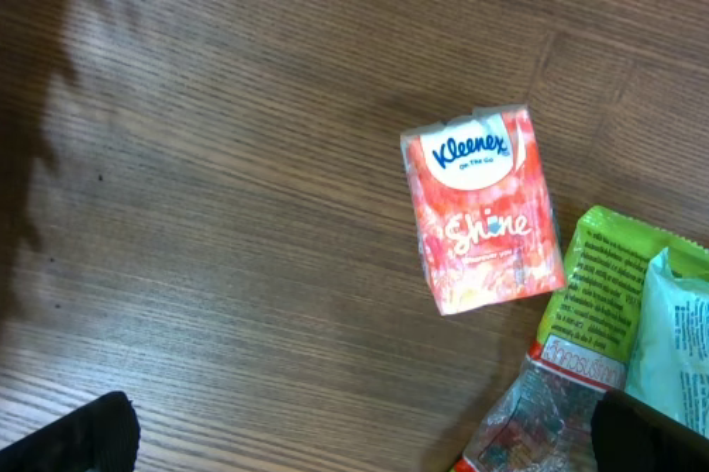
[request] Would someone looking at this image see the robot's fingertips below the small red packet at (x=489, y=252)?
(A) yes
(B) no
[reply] A
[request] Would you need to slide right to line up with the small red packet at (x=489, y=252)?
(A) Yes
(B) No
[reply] A
